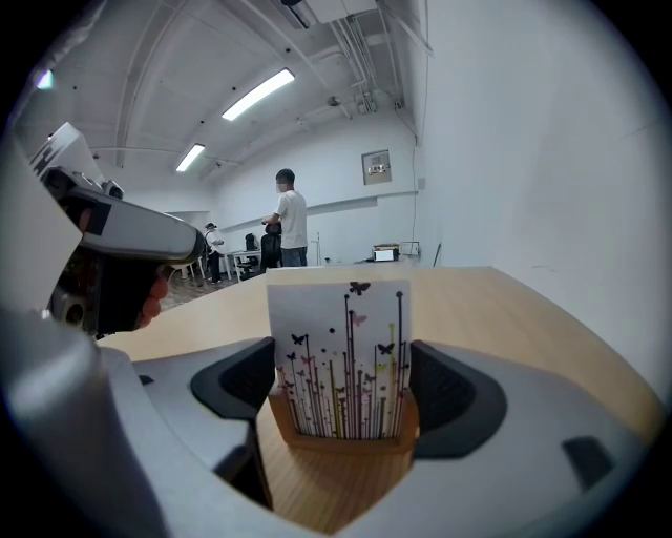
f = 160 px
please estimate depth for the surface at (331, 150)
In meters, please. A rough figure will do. It's 2.40 meters away.
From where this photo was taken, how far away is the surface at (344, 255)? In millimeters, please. The camera is 2946 millimeters from the surface at (344, 255).
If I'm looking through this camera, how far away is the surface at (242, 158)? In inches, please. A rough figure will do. 117 inches from the camera.
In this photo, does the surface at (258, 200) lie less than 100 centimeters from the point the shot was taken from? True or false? false
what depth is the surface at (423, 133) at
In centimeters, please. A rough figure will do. Around 139 centimeters.
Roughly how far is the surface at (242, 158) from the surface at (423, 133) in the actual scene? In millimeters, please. That's roughly 3786 millimeters.
